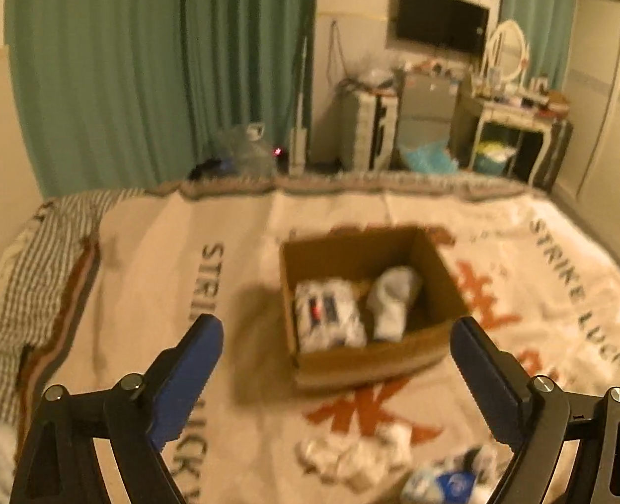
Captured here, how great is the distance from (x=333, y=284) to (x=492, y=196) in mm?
547

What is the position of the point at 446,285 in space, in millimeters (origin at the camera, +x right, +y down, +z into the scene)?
(183, 47, 382)

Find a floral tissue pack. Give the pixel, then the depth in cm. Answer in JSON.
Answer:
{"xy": [330, 316], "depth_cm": 39.1}

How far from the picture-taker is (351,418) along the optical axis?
34.6cm

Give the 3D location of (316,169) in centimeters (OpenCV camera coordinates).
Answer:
(4.5, -61.0, 221.3)

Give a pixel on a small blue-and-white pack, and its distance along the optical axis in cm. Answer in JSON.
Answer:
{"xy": [451, 480], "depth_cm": 23.3}

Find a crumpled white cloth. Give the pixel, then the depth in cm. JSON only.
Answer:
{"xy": [354, 453], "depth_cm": 28.7}

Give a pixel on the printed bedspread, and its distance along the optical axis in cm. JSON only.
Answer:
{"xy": [148, 279], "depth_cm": 46.0}

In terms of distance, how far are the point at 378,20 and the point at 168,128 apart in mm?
1563

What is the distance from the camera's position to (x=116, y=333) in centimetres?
37.3

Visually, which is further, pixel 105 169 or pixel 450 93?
pixel 450 93

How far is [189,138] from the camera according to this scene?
2.003 m

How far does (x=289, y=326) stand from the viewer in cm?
33.2

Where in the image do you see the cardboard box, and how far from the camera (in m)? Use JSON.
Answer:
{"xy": [367, 359], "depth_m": 0.318}

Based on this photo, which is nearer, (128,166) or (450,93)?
(128,166)

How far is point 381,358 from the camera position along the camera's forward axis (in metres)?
0.322

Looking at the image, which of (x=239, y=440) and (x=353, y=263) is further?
(x=353, y=263)

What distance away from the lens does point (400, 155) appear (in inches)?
69.74

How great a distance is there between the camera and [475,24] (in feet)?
5.027

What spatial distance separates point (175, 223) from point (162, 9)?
1567 mm

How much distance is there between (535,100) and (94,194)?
2.713m

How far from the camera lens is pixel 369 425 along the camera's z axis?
33.8cm
